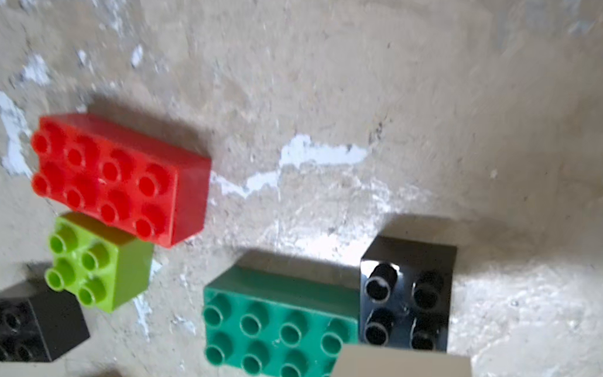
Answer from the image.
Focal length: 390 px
The surface at [394, 61] vs the surface at [228, 22]: is the first one farther from the camera? Answer yes or no.
No

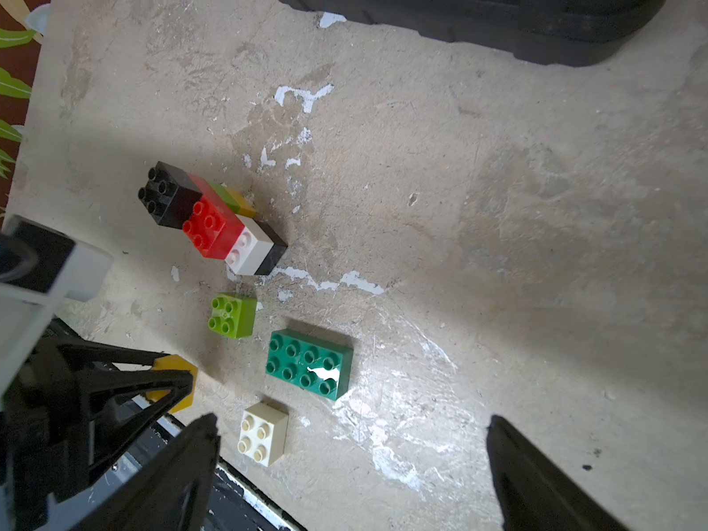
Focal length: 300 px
The surface at [565, 93] vs the white square at [263, 431]: is the first one farther from the camera? Answer yes or no.
No

